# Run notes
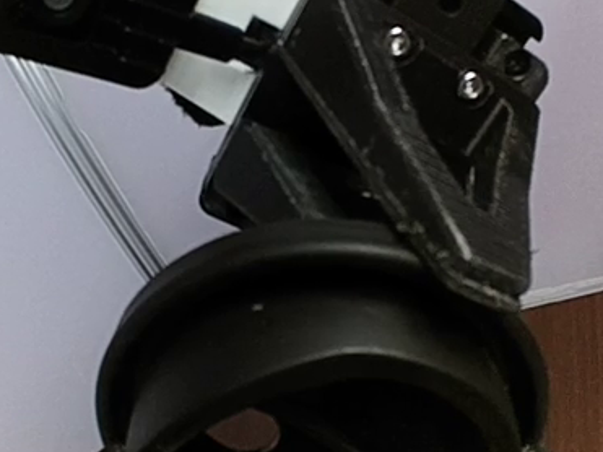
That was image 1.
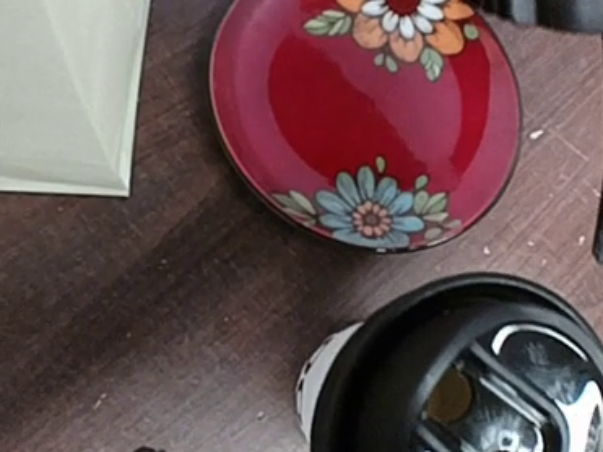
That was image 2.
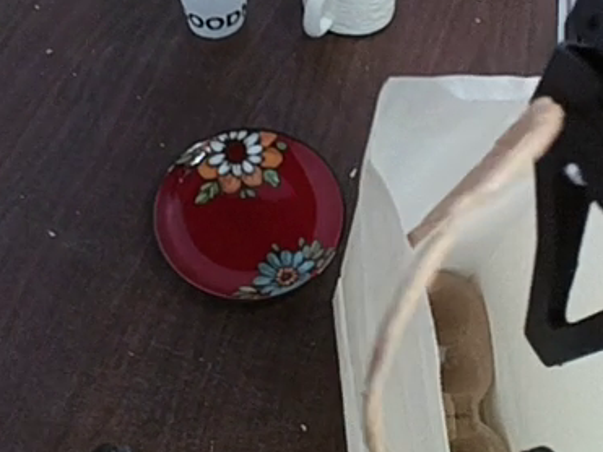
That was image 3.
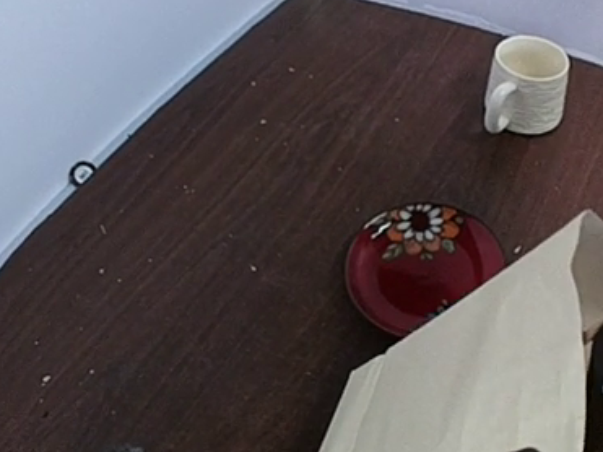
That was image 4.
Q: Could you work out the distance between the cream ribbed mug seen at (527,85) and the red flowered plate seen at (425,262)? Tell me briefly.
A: Roughly 23.7 centimeters in a straight line.
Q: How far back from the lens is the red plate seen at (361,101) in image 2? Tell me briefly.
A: The red plate seen at (361,101) in image 2 sits about 25.7 centimeters away.
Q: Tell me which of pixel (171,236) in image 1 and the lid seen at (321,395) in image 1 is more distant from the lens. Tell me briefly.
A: Pixel (171,236) in image 1 is the more distant one.
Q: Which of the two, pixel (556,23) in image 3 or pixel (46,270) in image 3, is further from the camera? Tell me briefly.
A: Pixel (556,23) in image 3, by depth.
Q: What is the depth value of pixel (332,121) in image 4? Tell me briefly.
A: The camera is 68.7 centimeters from pixel (332,121) in image 4.
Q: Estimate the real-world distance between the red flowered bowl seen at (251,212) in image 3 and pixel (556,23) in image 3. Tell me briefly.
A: About 45.0 centimeters, straight-line.
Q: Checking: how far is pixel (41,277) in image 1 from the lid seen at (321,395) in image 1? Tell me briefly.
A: Approximately 68.8 centimeters.
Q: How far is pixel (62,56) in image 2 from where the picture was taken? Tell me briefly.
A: It's 10.8 centimeters away.
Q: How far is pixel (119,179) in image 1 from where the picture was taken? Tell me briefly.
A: 77.8 centimeters, roughly.
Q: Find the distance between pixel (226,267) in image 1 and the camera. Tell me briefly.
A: Estimated at 7.5 centimeters.
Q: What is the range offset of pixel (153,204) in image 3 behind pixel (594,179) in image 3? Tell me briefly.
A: Around 35.9 centimeters deeper.
